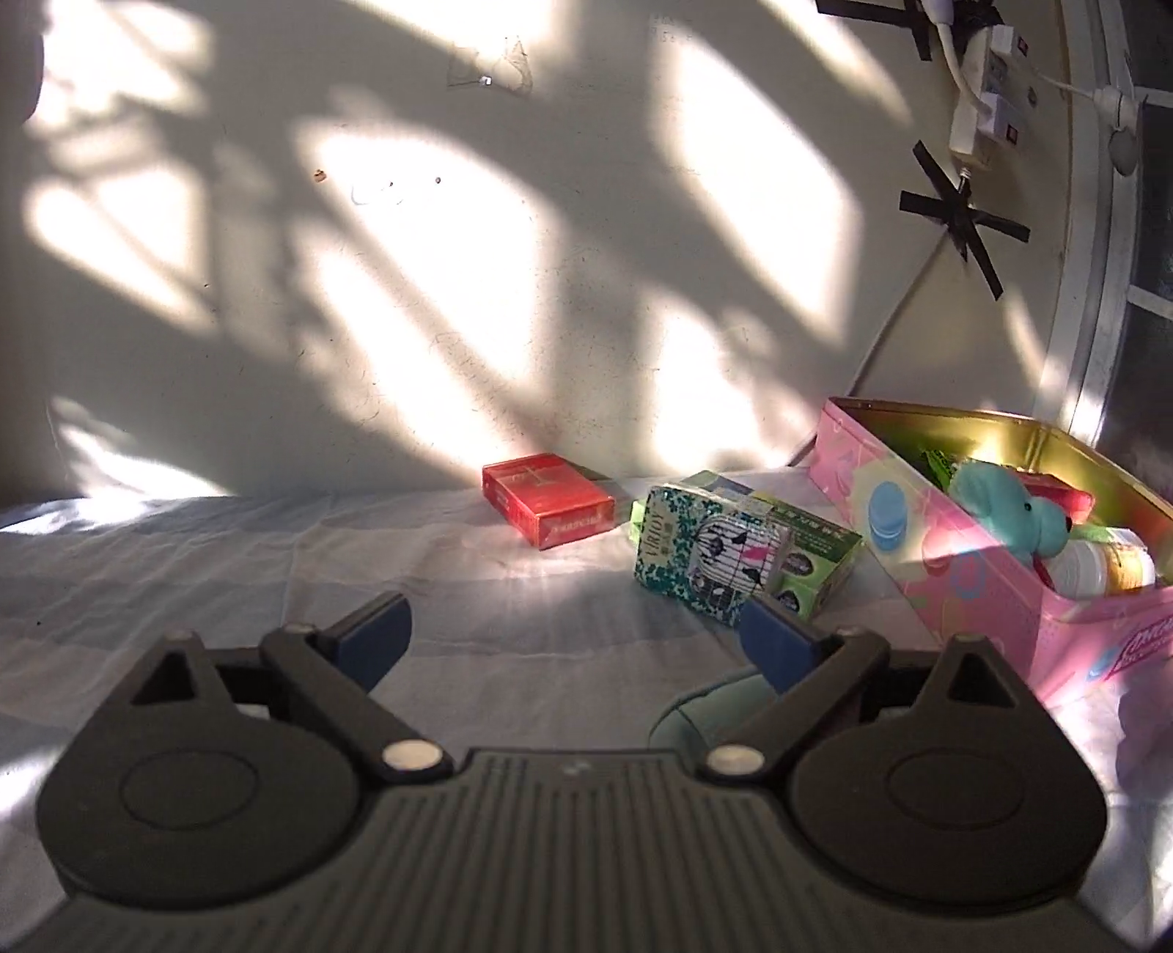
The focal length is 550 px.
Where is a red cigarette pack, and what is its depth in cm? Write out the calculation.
Pixel: (547, 506)
Endpoints: (499, 511), (599, 486)
Size in the image = √((599 - 499)² + (511 - 486)²) = 103 px
Actual size ≈ 6.8 cm
Depth = focal length × actual size / size in the image = 550 × 6.8 / 103 = 36.3 cm
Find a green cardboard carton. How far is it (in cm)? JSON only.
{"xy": [807, 547], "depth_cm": 28.6}
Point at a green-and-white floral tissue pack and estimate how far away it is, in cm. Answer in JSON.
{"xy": [697, 558], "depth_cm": 26.8}
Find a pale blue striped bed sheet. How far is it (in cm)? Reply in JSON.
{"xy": [221, 558], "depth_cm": 29.0}
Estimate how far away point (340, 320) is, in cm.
33.3
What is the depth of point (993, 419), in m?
0.434
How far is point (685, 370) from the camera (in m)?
0.405
